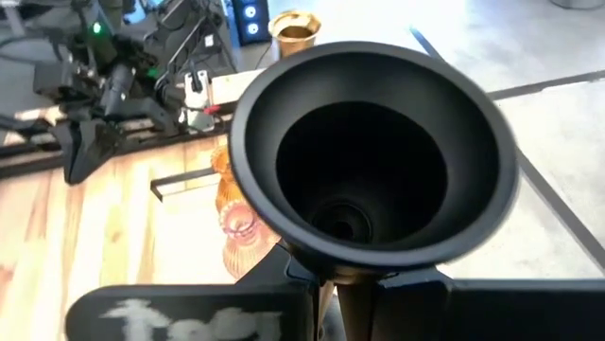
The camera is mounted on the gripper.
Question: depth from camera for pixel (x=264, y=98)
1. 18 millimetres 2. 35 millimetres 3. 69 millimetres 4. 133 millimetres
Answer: 3

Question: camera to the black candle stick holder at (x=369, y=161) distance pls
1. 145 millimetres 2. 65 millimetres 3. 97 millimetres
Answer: 3

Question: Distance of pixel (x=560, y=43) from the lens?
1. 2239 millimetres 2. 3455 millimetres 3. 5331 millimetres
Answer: 1

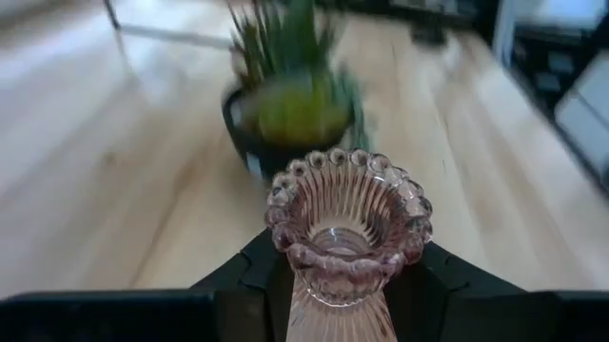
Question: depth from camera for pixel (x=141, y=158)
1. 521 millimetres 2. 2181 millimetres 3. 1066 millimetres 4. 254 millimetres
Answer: 4

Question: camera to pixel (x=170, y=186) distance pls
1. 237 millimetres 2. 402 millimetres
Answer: 1

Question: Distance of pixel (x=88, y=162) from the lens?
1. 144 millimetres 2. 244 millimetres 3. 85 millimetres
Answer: 2

